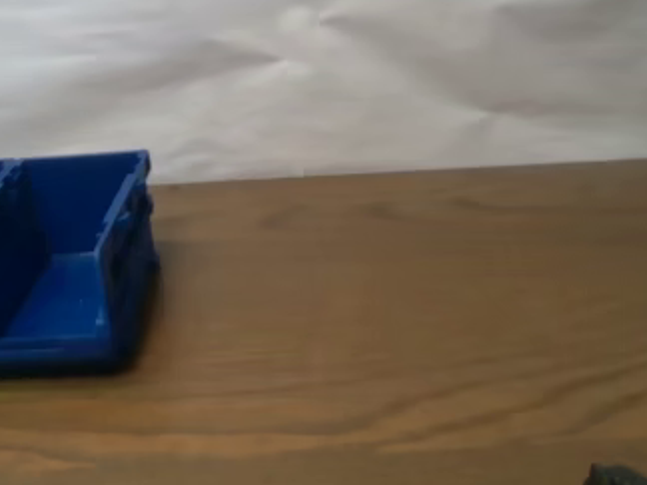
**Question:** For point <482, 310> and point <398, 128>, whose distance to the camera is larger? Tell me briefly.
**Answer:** Point <398, 128> is the farther one.

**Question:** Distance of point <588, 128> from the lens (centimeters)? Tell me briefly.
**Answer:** 61.8 cm.

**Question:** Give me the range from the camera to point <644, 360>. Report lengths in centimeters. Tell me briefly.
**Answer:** That's 38.0 cm.

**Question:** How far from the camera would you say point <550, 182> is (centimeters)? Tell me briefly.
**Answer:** 60.0 cm, roughly.

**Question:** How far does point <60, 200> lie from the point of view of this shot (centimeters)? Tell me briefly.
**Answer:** It's about 47.5 cm away.

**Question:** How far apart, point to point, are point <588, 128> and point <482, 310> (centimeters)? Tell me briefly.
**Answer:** Best guess: 27.9 cm.

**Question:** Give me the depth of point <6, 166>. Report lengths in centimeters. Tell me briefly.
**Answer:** 45.4 cm, roughly.

